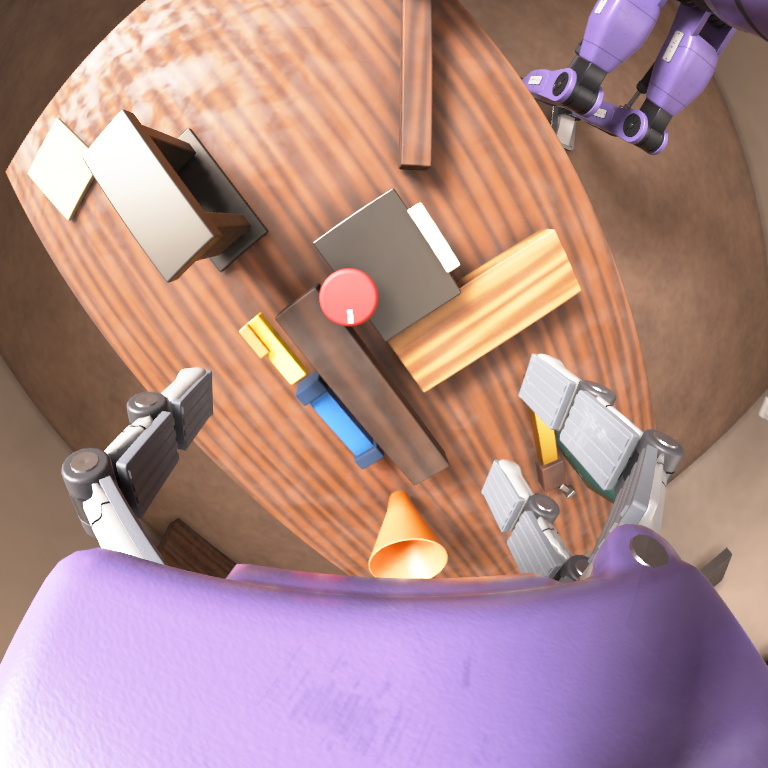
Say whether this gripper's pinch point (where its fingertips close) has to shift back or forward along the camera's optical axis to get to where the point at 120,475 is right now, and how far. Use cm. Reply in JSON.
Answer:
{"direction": "back", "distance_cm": 7.3}

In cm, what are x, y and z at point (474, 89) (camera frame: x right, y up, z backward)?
(9.7, 31.6, -28.3)

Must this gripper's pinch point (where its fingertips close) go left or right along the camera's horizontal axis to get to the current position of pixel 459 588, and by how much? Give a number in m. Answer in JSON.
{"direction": "right", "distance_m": 0.017}

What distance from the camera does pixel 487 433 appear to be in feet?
1.516

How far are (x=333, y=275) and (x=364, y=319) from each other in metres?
0.048

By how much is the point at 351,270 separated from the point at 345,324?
0.160ft

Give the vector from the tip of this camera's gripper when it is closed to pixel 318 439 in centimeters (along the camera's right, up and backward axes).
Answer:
(-7.6, -6.0, -30.3)

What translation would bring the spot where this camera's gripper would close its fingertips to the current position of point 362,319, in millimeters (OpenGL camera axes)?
(-11, 69, -167)

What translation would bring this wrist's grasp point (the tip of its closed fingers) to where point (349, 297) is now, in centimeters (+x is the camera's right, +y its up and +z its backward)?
(-2.2, 8.7, -15.7)

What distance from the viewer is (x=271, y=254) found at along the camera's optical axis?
1.150ft

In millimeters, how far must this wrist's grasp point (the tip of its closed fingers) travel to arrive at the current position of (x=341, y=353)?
200

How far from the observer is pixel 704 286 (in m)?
1.170

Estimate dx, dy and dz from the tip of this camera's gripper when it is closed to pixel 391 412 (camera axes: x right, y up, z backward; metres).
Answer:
(0.016, -0.018, -0.224)

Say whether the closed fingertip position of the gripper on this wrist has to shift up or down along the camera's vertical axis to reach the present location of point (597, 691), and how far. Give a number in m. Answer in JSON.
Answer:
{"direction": "down", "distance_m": 0.016}

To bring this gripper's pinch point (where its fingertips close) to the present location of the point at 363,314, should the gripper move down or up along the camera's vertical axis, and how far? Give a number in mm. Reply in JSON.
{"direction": "up", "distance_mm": 73}

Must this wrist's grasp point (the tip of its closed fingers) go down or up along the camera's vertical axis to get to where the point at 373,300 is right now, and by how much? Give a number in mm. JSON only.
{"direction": "up", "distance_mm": 85}

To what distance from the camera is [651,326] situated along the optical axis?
1244mm

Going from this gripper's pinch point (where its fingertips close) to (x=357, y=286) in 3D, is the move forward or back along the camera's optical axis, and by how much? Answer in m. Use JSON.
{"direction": "forward", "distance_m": 0.154}

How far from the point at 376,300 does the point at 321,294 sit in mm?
48

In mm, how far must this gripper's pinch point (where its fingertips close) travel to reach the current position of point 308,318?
201
